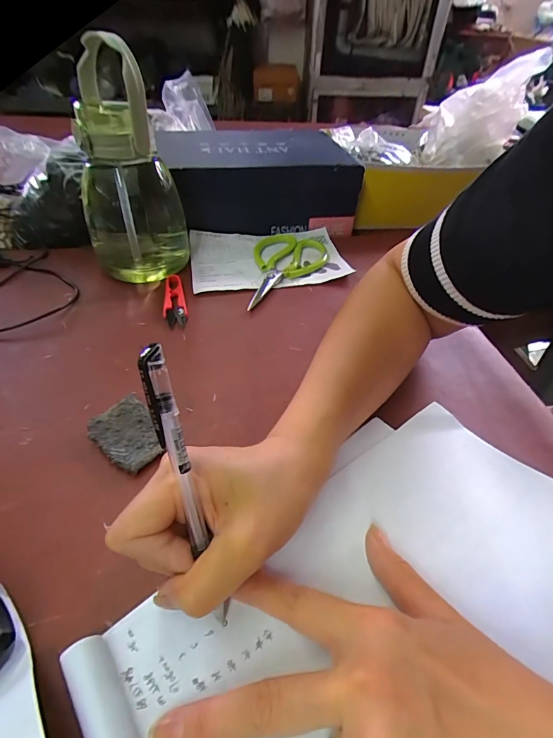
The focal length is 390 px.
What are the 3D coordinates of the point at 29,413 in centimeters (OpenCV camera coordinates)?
(-21.4, 3.9, 33.8)

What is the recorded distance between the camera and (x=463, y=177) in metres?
0.626

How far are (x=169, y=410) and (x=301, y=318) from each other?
0.286 metres

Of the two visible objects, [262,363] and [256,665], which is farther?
[262,363]

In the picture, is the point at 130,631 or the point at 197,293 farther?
the point at 197,293

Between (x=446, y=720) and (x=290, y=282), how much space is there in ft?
1.408

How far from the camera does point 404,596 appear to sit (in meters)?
0.214

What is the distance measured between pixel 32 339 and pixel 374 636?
406mm

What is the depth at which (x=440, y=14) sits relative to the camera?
6.936 feet

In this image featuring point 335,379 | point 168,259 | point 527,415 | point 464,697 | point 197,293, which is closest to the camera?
point 464,697

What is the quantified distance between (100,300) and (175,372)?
6.27 inches

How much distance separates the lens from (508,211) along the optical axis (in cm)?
23.6

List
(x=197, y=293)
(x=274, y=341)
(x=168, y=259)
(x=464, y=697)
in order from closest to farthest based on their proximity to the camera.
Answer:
(x=464, y=697) → (x=274, y=341) → (x=197, y=293) → (x=168, y=259)

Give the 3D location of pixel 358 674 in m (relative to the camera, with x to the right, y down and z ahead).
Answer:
(0.034, 0.126, 0.161)

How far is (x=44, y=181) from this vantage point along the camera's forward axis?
52.0cm

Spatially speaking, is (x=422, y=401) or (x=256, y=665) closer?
(x=256, y=665)

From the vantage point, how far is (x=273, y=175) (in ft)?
1.796

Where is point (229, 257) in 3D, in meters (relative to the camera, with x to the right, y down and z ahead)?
(-0.066, -0.158, 0.552)

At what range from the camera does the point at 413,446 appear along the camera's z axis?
31.0 centimetres

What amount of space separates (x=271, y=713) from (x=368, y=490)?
14.8 cm

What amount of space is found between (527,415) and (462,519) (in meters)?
0.136

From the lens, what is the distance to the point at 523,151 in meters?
0.226

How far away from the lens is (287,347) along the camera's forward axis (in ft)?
1.342
